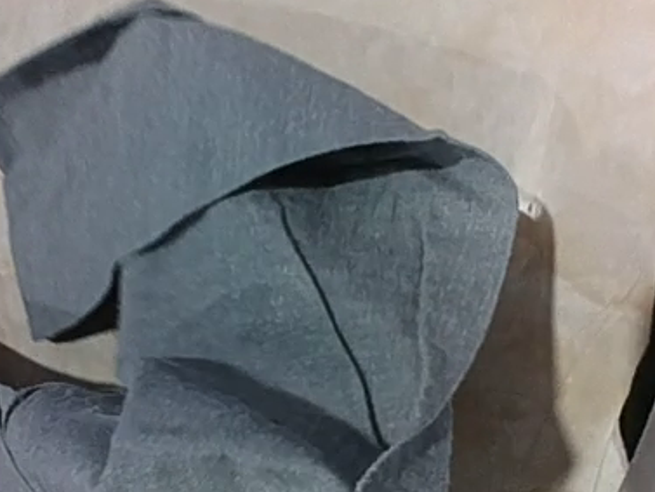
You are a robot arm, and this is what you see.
The range from the camera to pixel [442, 385] is 15 cm.
Judging by eye, pixel [308, 320] is 18 cm from the camera.
Seen from the camera, pixel [188, 93] lies at a depth of 20 cm.
